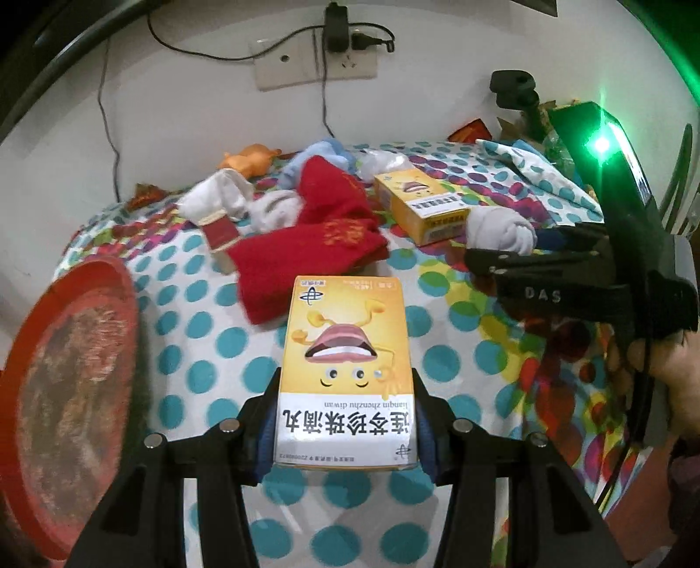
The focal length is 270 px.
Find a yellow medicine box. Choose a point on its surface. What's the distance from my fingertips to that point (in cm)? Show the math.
Where the fingertips would meet: pixel (345, 371), depth ≈ 13.1 cm
Yellow medicine box: pixel (346, 411), depth ≈ 9.2 cm
Ahead = object depth − fingertip depth = 9.2 − 13.1 = -3.9 cm
Right of the fingertips ≈ 0.0 cm
Down from the fingertips ≈ 0.5 cm
Distance = √(ahead² + right² + down²) = √((-3.9)² + 0.0² + 0.5²) = 3.9 cm
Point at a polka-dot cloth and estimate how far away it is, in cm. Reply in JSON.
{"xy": [394, 515], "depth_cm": 10.1}
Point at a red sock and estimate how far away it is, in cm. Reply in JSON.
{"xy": [336, 237], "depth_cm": 15.4}
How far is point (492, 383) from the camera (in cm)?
14.0
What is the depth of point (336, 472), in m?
0.118
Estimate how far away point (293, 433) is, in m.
0.087
